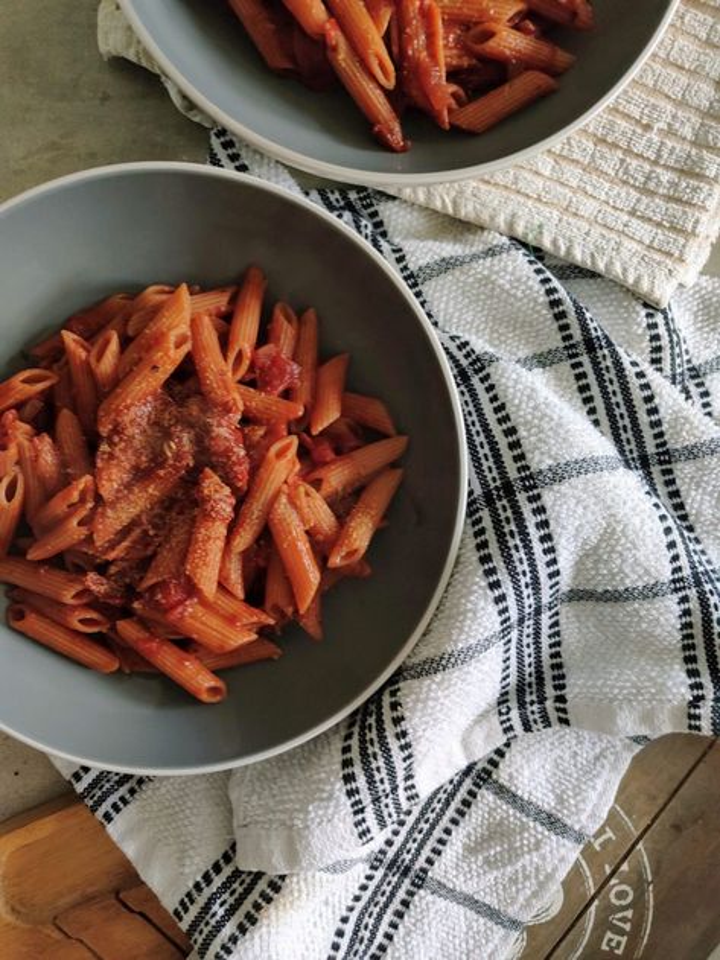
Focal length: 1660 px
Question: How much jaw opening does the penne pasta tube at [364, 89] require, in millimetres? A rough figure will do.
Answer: 10 millimeters

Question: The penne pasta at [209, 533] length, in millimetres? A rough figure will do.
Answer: 42 millimeters

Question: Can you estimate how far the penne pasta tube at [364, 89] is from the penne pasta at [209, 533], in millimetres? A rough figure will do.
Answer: 169 millimeters

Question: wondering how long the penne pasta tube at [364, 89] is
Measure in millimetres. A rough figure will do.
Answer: 53 millimeters

